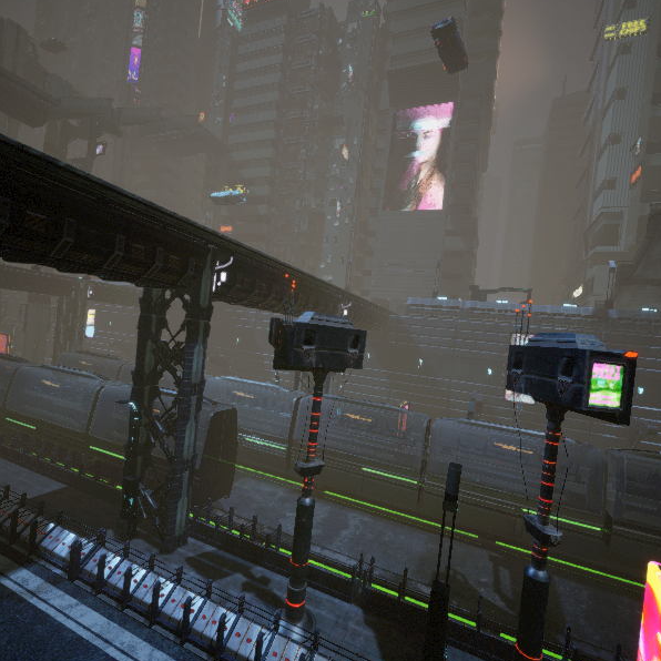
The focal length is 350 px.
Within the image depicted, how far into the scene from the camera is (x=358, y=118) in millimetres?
54834

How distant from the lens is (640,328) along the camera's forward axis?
29.9 m

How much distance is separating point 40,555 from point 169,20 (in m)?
92.0

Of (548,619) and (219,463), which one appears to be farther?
(219,463)

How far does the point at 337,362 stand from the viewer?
10679 mm

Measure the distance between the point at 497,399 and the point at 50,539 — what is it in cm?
3321

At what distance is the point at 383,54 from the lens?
56.0 meters

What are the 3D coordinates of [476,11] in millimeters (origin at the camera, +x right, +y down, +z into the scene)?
(20403, -44396, 50352)

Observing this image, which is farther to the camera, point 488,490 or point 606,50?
point 606,50

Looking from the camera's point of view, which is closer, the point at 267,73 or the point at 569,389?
the point at 569,389

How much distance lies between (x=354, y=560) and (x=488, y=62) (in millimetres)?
61229

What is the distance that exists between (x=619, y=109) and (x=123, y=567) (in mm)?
68633

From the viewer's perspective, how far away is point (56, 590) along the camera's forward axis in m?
11.2

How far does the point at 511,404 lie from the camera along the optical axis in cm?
3286

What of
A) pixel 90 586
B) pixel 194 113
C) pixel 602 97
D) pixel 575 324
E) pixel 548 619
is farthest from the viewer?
pixel 194 113

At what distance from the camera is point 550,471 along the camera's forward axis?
821cm

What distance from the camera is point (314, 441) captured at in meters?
10.8

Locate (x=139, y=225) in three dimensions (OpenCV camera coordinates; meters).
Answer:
(-5.59, -3.05, 10.58)

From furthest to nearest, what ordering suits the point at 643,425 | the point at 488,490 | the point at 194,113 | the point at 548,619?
the point at 194,113
the point at 643,425
the point at 488,490
the point at 548,619

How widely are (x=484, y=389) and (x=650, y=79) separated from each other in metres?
45.6

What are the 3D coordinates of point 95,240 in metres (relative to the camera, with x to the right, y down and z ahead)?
(-6.31, -2.42, 9.74)

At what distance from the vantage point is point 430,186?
67174mm

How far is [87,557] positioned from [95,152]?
148ft
